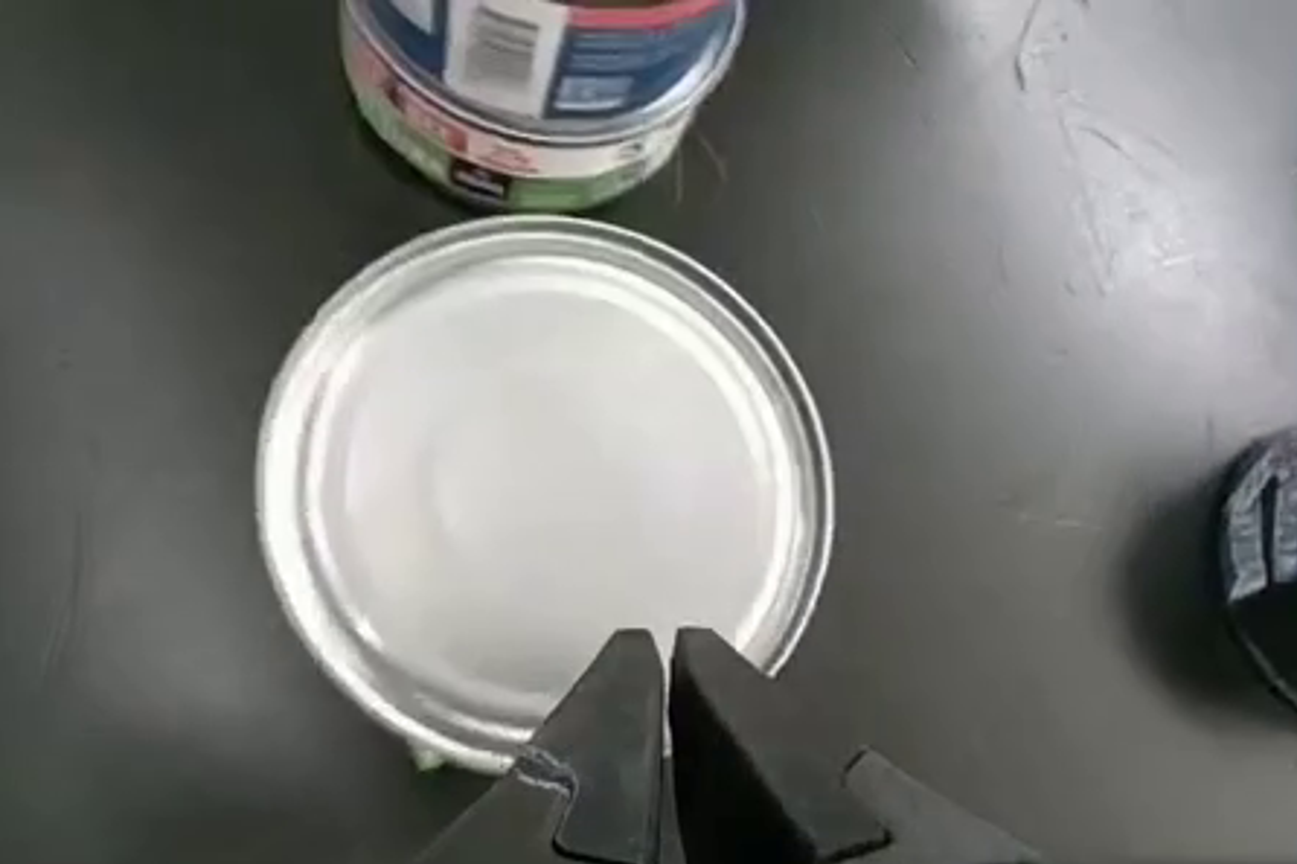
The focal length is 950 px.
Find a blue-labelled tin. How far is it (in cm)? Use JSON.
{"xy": [585, 62], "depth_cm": 16.7}
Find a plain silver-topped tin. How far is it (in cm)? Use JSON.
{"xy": [548, 484], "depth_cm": 13.6}
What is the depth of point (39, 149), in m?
0.197
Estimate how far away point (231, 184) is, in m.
0.204
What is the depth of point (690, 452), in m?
0.139
